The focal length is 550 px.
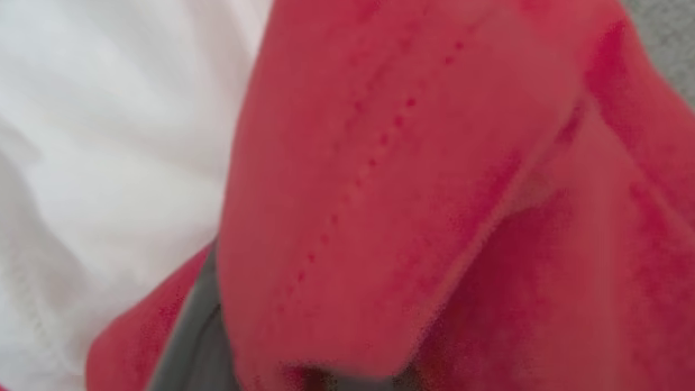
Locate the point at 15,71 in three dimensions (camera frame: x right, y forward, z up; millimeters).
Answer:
(-72, 109, 27)

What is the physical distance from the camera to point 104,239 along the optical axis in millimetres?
107

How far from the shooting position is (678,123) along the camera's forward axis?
0.320ft

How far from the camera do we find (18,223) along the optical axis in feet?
0.34

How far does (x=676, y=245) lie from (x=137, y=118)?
96mm

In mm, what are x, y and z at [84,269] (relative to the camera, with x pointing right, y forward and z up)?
(-53, 107, -15)

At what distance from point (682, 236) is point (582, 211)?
0.063 ft

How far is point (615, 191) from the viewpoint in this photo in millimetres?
96

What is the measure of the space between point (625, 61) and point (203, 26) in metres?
0.07

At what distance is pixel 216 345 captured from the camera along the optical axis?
70 mm

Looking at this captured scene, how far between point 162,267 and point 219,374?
4.7cm

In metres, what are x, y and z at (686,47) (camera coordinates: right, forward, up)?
(0.056, 0.098, 0.025)

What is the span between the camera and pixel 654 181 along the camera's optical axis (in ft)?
0.33

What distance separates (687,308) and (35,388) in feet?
0.38

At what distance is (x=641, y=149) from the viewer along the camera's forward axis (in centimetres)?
9.9

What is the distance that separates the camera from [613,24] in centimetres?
9.7

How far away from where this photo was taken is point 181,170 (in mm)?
105
